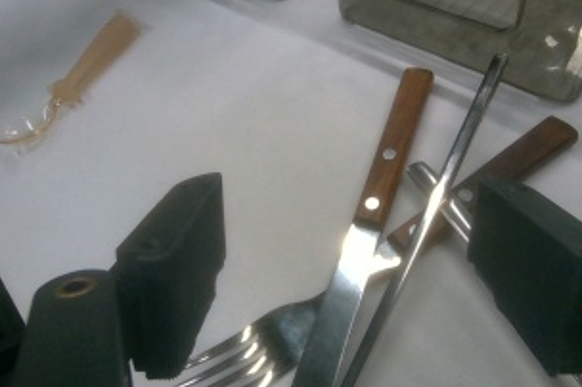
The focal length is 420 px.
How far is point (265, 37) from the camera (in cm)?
28.0
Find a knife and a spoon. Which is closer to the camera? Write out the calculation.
Knife: at (322, 357), depth ≈ 15.2 cm
Spoon: at (113, 39), depth ≈ 29.8 cm
Depths: 15.2 < 29.8
Closer to the camera: knife
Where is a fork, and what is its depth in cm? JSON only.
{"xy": [257, 355], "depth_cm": 16.1}
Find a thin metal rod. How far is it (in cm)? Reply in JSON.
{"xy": [441, 194], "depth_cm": 17.5}
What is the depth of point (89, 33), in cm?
32.7
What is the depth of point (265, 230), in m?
0.196
